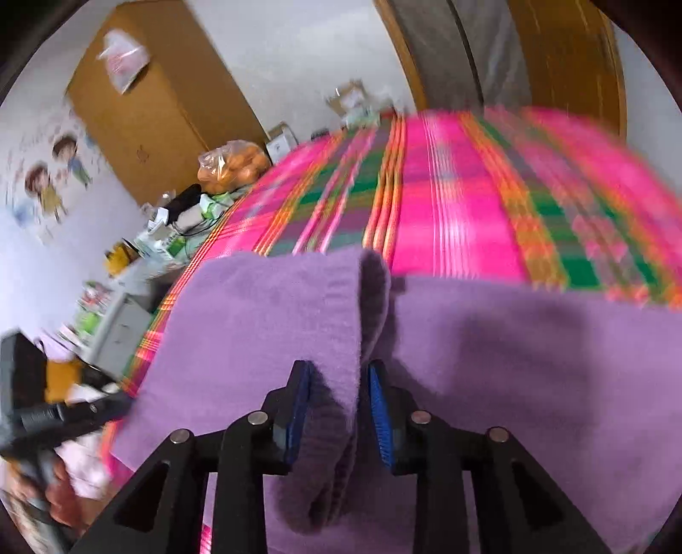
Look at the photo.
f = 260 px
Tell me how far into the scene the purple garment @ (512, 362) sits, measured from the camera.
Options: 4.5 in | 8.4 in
4.5 in
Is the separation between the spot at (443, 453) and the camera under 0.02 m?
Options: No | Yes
No
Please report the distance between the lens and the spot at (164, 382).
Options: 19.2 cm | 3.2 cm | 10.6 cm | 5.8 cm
19.2 cm
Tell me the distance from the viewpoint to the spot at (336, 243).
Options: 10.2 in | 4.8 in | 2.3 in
10.2 in
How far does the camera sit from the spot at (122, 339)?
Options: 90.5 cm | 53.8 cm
90.5 cm
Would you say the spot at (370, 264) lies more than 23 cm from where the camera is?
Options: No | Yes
No
